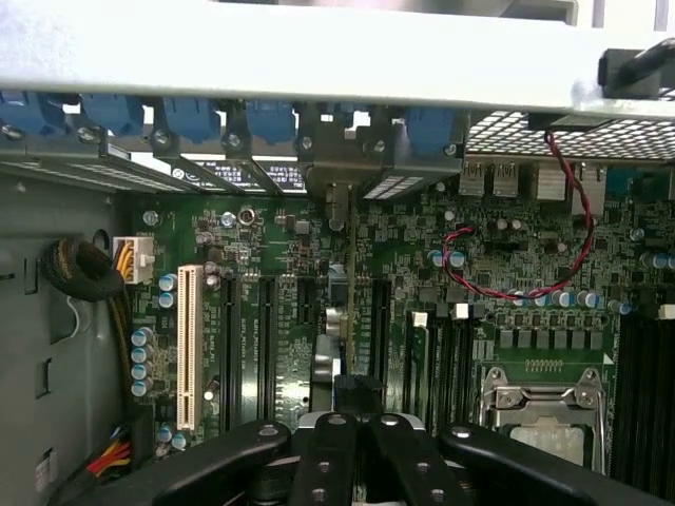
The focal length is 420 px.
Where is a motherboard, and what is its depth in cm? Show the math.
Location: (523, 369)
Opposite edges: (134, 317), (619, 324)
Apparent size = √((619 - 134)² + (324 - 317)²) = 485 px
Physical size ≈ 27.3 cm
Depth = focal length × physical size / apparent size = 420 × 27.3 / 485 = 23.6 cm
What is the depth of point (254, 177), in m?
0.162
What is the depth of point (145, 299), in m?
0.224
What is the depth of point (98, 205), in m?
0.203
